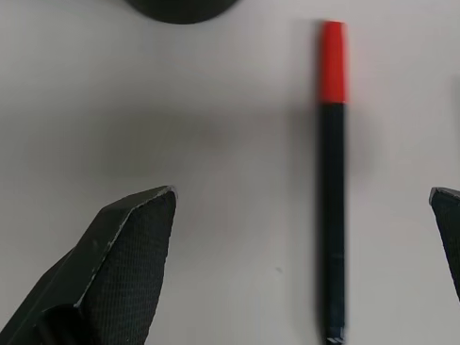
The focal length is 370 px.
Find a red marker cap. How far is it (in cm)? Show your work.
Position in the image: (333, 88)
Opposite edges: (320, 62), (345, 62)
Apparent size = 345 - 320 = 25 px
Real size ~ 1.0 cm
Distance from the camera = focal length * real size / apparent size = 370 * 1.0 / 25 = 14.8 cm
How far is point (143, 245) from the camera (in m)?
0.079
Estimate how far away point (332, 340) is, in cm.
13.8
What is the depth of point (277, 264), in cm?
15.1
